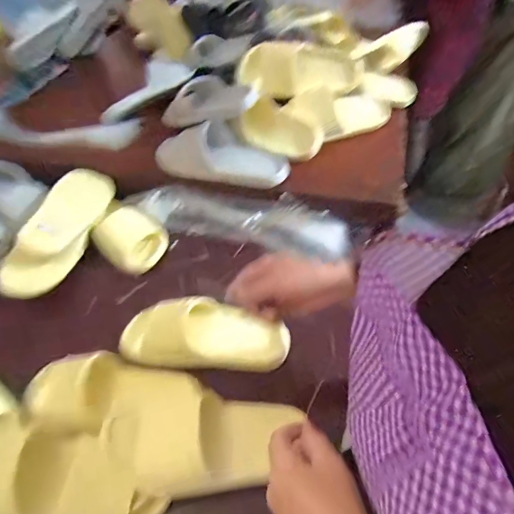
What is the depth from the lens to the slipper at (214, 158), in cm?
73.8
